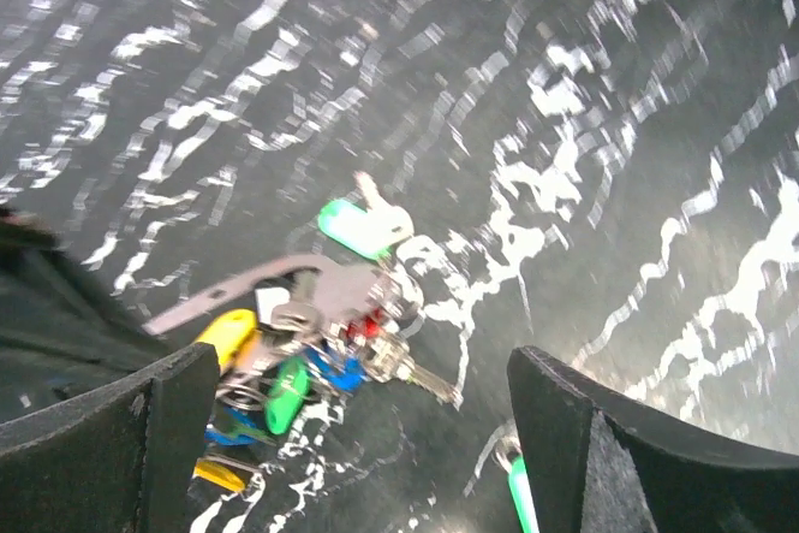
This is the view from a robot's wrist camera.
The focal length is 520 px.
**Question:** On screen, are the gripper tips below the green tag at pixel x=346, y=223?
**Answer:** yes

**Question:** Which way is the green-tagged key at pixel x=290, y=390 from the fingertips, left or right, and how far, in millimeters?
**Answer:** 40 mm left

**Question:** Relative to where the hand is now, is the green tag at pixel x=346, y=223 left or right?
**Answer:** left

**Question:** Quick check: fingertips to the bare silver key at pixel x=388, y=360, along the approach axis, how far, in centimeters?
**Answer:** 6.2 cm

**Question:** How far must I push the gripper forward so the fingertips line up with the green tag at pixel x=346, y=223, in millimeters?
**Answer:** 139 mm

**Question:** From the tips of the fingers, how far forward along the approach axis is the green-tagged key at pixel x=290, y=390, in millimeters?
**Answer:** 49 mm

